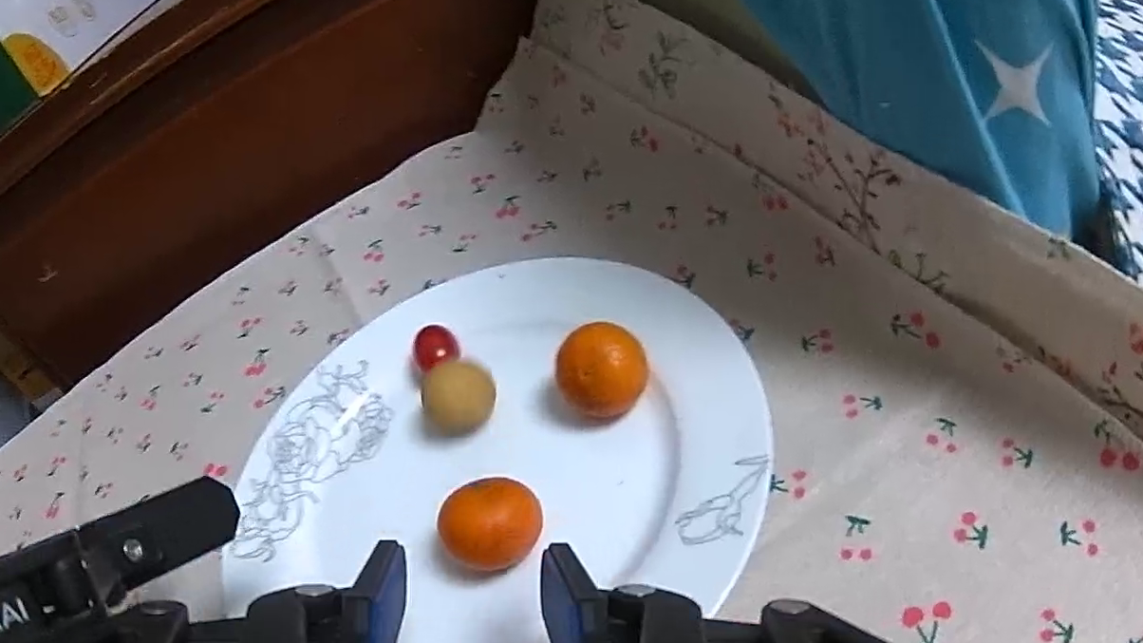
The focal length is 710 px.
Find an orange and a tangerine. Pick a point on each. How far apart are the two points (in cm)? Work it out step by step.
Orange: at (602, 368), depth ≈ 22.5 cm
Tangerine: at (490, 525), depth ≈ 20.6 cm
Offset across the image ≈ 6.0 cm
Depth offset = 22.5 - 20.6 = 1.9 cm
Total distance = sqrt(offset across the image^2 + depth offset^2) = sqrt(6.0^2 + 1.9^2) = 6.3 cm
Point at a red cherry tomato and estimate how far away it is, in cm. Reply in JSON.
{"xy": [434, 344], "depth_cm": 27.9}
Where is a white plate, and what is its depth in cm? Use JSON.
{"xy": [666, 516], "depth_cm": 20.6}
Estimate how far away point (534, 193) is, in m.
0.358
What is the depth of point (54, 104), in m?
0.339
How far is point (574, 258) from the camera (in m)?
0.287
